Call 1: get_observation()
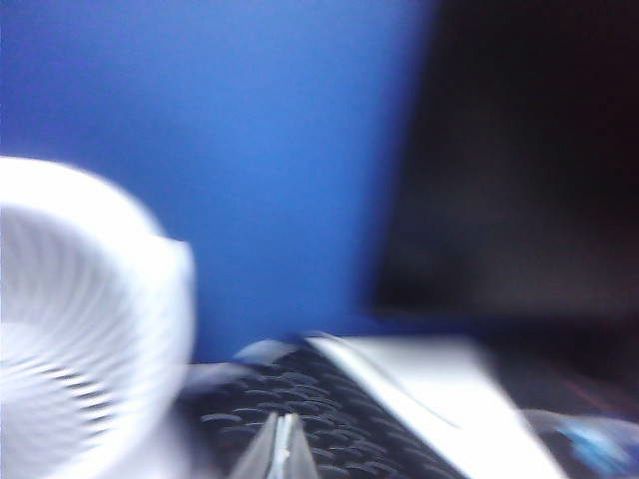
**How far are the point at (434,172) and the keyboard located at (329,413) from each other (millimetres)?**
228 mm

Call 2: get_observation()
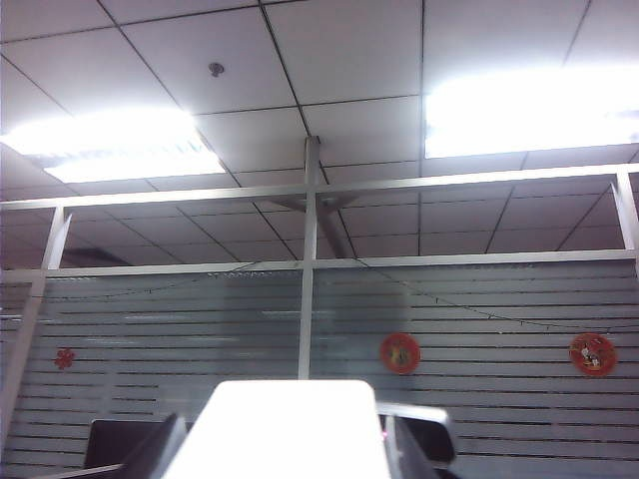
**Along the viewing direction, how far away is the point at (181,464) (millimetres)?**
80 mm

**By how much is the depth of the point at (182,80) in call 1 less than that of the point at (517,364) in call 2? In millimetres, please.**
576 mm

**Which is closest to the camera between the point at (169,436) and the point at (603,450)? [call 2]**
the point at (169,436)

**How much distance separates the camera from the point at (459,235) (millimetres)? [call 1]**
340 mm

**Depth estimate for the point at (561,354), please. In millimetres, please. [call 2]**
903 mm

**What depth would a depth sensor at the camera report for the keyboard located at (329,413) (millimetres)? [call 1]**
398 mm

